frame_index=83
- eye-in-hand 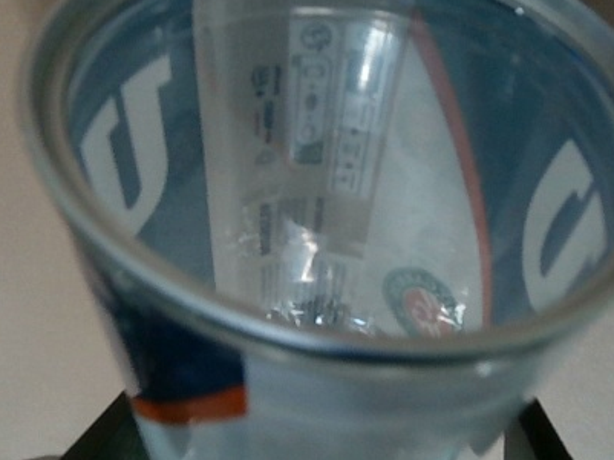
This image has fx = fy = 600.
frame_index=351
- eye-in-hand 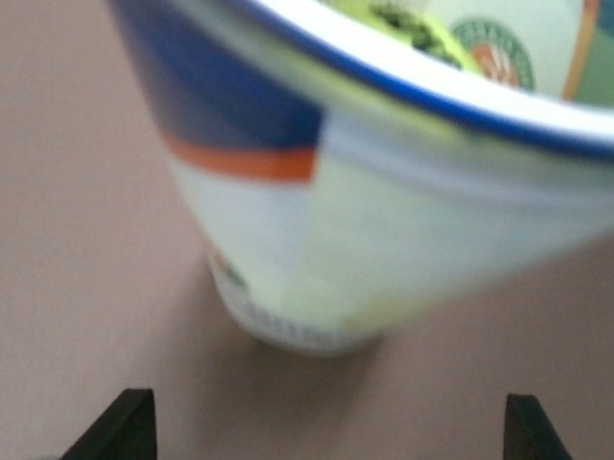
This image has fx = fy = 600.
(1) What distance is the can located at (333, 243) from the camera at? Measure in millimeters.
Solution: 81
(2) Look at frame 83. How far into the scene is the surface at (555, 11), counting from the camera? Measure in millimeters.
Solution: 99
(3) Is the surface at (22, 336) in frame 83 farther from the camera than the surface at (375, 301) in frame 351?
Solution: Yes.
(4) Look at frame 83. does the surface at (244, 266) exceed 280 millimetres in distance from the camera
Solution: No.
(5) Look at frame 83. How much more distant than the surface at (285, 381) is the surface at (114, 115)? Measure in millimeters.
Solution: 21
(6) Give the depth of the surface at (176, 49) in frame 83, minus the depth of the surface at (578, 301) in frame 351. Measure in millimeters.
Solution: -121
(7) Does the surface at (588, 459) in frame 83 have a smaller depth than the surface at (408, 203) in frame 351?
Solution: No.
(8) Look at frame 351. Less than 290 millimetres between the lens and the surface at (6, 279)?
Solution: Yes.
